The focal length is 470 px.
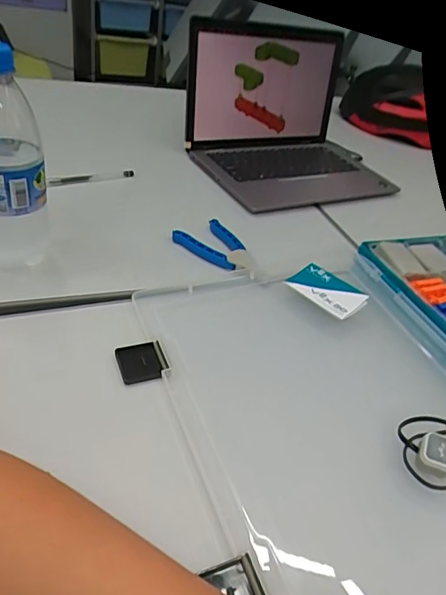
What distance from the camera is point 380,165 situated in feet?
2.550

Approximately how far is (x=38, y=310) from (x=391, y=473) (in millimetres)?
368

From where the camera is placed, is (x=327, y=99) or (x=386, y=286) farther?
(x=327, y=99)

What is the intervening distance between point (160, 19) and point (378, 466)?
156.0 cm

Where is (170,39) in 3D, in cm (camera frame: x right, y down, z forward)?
(-17.7, -87.0, 157.0)

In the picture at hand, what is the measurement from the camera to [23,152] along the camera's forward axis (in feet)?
1.420

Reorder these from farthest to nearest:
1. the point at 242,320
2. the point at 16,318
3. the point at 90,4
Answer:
the point at 90,4, the point at 242,320, the point at 16,318

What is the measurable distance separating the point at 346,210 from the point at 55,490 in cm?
55.6

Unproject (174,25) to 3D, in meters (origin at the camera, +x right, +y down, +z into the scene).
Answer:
(-0.163, -0.919, 1.573)

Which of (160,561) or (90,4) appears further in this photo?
(90,4)

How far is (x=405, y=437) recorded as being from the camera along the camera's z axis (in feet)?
1.184

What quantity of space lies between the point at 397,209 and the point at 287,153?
0.635 ft

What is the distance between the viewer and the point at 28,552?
228 millimetres

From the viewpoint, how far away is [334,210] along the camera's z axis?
674 millimetres

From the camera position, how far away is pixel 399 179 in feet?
2.449

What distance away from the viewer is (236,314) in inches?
18.88

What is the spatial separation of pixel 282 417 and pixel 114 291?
21.3 centimetres

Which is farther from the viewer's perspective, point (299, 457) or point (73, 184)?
point (73, 184)

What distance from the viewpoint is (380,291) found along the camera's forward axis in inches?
19.08

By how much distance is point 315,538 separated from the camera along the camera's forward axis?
442 millimetres

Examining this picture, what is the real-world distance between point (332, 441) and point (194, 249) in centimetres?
24.9

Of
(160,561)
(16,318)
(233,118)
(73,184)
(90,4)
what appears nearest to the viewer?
(160,561)

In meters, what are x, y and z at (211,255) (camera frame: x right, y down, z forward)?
(-0.012, -0.047, 0.518)
